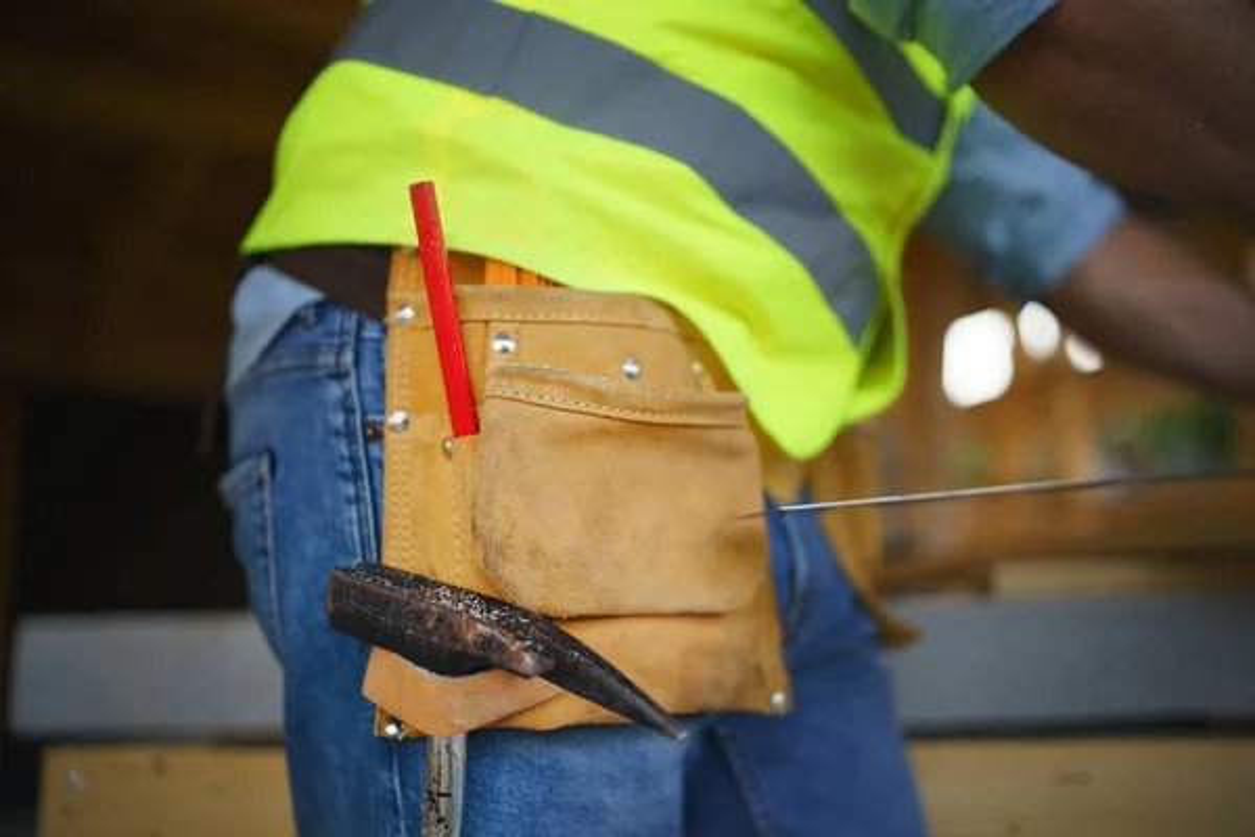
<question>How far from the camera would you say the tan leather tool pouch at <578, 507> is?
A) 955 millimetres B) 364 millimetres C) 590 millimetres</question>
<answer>A)</answer>
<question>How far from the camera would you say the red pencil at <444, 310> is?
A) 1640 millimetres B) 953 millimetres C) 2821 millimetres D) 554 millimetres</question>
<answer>B)</answer>
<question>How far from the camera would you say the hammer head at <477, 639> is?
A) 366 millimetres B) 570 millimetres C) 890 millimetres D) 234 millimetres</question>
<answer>C)</answer>
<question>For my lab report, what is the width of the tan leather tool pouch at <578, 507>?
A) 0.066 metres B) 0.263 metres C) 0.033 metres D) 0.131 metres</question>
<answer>B)</answer>
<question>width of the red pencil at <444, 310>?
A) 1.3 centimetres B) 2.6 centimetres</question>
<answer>A)</answer>
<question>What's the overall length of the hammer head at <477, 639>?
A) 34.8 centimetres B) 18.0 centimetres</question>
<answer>B)</answer>
